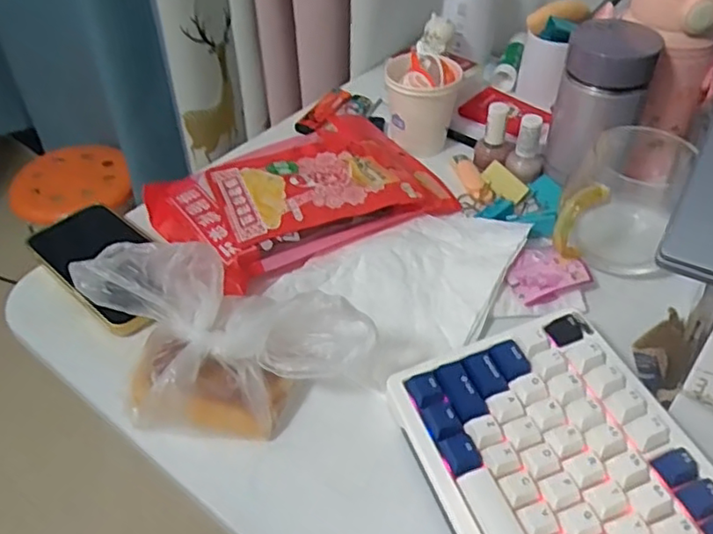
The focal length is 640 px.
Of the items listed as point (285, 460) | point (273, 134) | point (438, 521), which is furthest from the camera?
point (273, 134)

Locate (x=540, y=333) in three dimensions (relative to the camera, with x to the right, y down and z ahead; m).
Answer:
(0.118, 0.043, 0.415)

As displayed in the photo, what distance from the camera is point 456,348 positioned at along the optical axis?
17.34 inches

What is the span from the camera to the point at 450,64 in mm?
587

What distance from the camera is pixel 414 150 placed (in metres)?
0.625

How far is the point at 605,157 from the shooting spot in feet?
1.676

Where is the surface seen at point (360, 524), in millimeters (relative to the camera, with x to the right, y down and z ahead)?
(2, 145, 362)

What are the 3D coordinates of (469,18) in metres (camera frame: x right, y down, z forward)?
(0.117, -0.255, 0.662)

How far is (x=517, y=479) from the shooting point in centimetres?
35.1

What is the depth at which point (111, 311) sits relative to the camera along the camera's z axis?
453 millimetres

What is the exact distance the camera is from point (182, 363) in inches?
15.51

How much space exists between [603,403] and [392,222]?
22.4cm

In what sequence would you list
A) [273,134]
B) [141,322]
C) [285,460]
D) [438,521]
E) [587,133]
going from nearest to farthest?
1. [438,521]
2. [285,460]
3. [141,322]
4. [587,133]
5. [273,134]

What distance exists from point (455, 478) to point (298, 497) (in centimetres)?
9.2

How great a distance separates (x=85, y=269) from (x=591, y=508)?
1.121 feet

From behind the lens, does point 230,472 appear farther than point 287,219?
No

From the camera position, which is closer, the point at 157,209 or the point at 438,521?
the point at 438,521

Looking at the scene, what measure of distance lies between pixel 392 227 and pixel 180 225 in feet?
0.568

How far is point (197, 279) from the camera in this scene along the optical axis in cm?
43.0

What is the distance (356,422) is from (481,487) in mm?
92

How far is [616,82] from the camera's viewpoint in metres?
0.502

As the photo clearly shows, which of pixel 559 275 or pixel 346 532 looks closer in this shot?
pixel 346 532

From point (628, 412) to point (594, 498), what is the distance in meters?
0.057
